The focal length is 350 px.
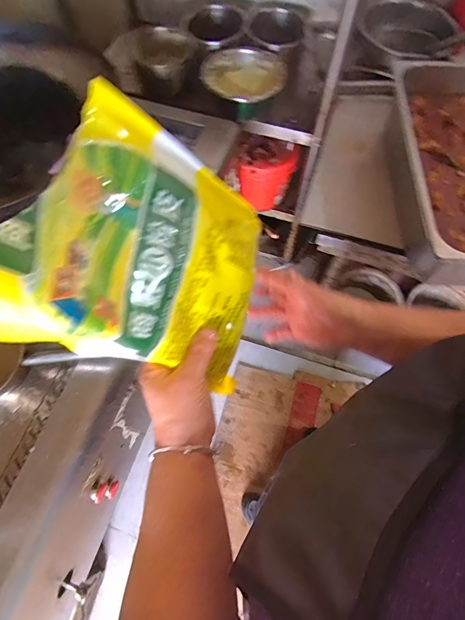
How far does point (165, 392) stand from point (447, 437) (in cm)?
22.6

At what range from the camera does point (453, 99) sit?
0.819 m

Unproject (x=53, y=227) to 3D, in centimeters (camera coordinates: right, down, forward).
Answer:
(-11.7, -5.4, 23.0)

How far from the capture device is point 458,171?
2.387ft

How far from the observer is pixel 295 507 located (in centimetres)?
21.7

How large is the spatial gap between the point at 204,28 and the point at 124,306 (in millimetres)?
1139

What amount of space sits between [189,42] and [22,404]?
40.12 inches

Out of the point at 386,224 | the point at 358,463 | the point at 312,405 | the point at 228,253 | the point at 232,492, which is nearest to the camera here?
the point at 358,463

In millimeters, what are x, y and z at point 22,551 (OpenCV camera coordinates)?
(-329, 379, 549)

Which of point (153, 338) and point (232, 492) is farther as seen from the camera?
point (232, 492)

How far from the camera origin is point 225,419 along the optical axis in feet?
4.326

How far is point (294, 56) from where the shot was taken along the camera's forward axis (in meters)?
1.007

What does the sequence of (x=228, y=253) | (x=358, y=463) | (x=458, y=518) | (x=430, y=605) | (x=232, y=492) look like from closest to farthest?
(x=430, y=605)
(x=458, y=518)
(x=358, y=463)
(x=228, y=253)
(x=232, y=492)

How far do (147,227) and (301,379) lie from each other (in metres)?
1.186

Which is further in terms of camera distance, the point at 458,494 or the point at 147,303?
the point at 147,303

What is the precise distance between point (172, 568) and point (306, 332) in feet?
0.953

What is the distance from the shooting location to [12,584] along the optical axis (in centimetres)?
52.6

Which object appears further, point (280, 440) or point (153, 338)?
point (280, 440)

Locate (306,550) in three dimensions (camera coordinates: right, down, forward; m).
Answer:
(0.040, 0.129, 0.187)

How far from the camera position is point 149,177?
27.9 cm

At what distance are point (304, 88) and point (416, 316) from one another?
3.147 feet

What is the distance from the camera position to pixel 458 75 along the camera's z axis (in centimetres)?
79.7

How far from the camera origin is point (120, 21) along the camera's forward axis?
1144 millimetres
